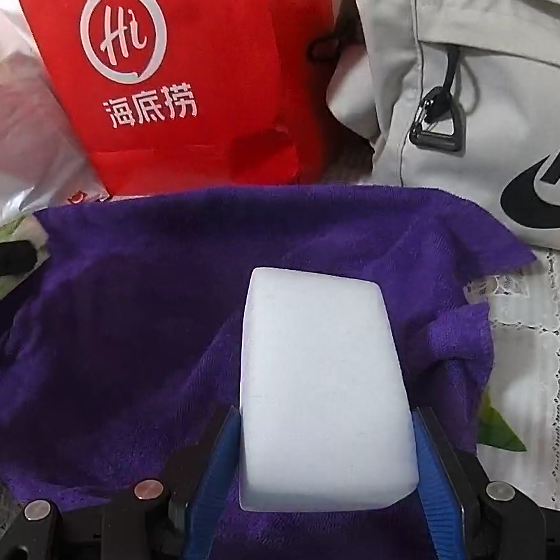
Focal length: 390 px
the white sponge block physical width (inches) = 2
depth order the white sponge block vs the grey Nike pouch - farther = grey Nike pouch
